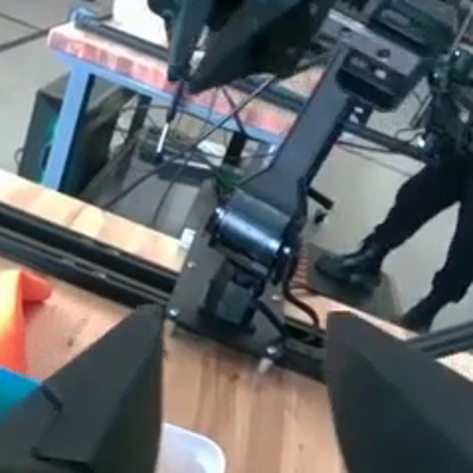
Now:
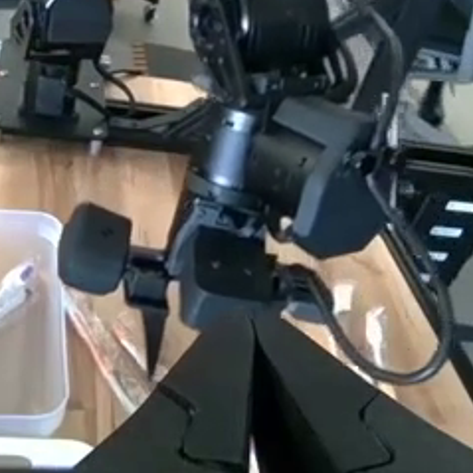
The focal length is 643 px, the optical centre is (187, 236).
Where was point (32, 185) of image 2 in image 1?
[195, 389]
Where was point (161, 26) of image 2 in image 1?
[330, 231]
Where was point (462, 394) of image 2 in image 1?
out of view
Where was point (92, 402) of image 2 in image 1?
out of view
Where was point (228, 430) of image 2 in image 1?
on the gripper
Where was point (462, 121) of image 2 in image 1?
out of view
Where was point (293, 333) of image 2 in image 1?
on the gripper
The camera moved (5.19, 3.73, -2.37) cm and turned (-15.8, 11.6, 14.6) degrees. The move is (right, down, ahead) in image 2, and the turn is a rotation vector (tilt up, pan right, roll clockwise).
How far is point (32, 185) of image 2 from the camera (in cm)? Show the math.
Same point in image 1: (195, 389)
Lens distortion: small
Corrected for the turn = (195, 389) rotated by (15.8, -11.6, -14.6) degrees = (81, 221)
Disparity in x = 81 − 32 = 49 px
Pixels from centre = 81 − 187 = -106 px
Depth = (focal length × move right − pixels from centre × move ahead) / disparity = (643 × 5.19 − (-106) × (-2.37)) / 49 = (3337.17 − 251.22) / 49 = 3085.95 / 49 = 63.0 cm
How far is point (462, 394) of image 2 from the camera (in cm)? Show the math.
Same point in image 1: out of view, so can't triangulate
Depth by eye ≈ 53.6 cm
